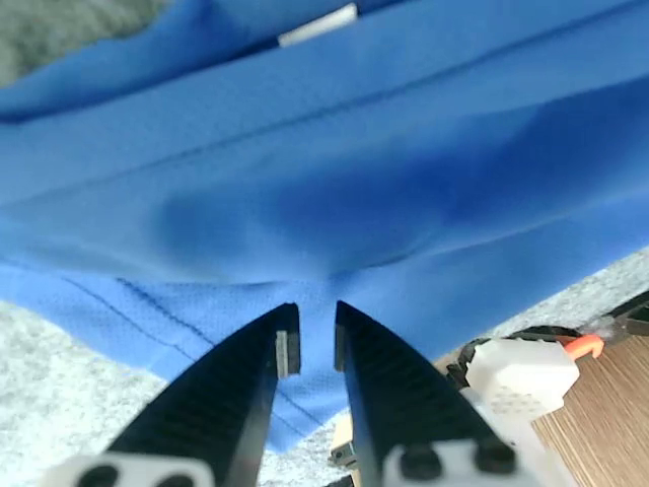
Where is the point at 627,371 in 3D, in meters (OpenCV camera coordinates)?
(0.239, 0.099, 0.358)

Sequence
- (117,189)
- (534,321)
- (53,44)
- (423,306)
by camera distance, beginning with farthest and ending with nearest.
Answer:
(534,321)
(423,306)
(117,189)
(53,44)

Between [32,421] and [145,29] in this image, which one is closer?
[145,29]

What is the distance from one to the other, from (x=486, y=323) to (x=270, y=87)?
5.13 inches

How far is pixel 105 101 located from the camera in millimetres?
87

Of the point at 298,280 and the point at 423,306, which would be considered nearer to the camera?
the point at 298,280

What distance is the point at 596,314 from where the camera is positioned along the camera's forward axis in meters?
0.227

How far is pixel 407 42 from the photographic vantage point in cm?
9.5

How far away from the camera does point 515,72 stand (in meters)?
0.106

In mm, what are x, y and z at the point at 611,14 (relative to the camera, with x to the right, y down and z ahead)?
(65, -52, 103)

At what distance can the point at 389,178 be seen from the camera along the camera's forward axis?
12.4cm

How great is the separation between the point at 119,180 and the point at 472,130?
0.290ft

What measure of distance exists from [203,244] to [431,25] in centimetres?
7.2

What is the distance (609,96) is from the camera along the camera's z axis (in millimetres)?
121

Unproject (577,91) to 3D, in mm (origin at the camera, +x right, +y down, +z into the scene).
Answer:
(65, -39, 117)

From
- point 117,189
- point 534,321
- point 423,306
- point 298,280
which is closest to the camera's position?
point 117,189

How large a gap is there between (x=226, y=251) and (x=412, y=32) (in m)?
0.067

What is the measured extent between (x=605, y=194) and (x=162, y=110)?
0.131 m

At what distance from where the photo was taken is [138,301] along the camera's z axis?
130 mm

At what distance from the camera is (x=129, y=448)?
0.263 feet

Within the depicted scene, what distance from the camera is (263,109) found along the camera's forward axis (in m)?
0.096

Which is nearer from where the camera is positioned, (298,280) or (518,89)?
(518,89)

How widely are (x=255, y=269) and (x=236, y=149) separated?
3.7 centimetres
